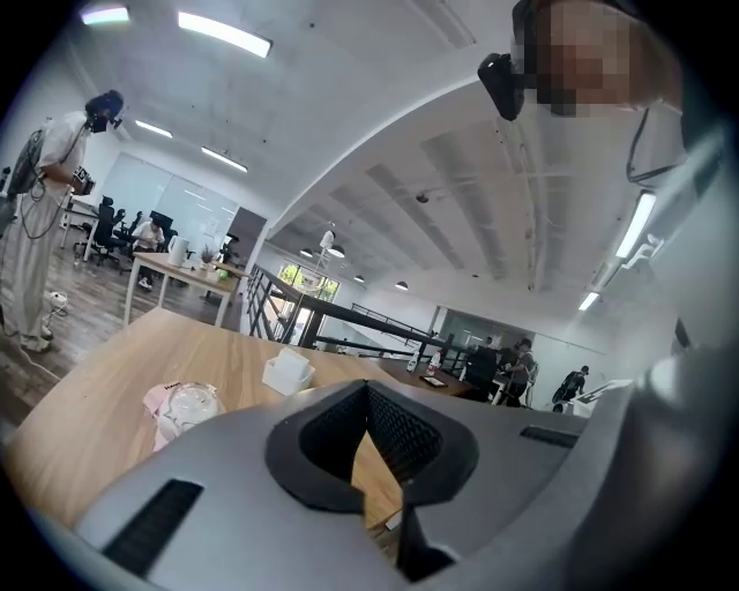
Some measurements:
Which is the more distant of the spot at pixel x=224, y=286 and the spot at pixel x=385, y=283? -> the spot at pixel x=385, y=283
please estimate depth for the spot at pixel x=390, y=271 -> 676 cm
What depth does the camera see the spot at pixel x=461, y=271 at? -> 574 cm
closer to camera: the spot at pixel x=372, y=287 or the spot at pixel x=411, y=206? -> the spot at pixel x=411, y=206
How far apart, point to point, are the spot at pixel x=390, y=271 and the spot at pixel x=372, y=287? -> 97 cm
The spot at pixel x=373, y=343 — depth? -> 590 cm
